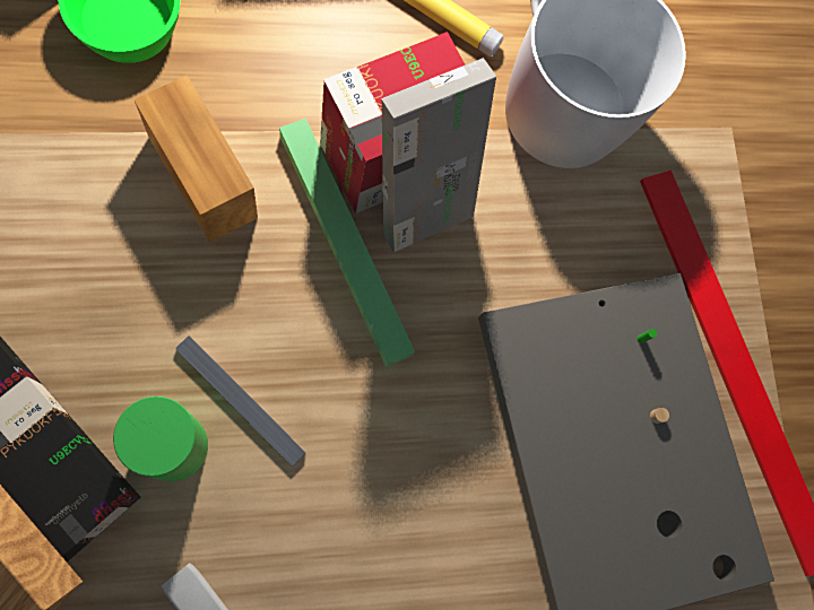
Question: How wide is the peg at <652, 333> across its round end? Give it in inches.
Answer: 0.2

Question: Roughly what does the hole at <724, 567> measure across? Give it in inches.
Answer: 0.6

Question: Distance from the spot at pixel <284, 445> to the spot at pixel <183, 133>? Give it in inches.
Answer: 7.6

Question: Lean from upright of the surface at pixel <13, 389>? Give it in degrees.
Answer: 90

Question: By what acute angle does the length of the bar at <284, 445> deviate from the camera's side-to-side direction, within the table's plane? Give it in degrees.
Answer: 44

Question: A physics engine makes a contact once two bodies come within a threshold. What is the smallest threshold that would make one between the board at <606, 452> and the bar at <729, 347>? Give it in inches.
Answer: 0.3

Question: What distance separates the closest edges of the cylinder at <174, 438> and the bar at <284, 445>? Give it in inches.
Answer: 0.8

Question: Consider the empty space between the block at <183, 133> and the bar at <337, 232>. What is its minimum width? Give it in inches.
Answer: 1.4

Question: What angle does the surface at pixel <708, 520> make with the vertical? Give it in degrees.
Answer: 90

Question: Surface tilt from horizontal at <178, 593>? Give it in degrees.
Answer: 1

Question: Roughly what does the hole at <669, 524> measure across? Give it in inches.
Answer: 0.6

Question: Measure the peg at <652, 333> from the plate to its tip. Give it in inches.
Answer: 0.7

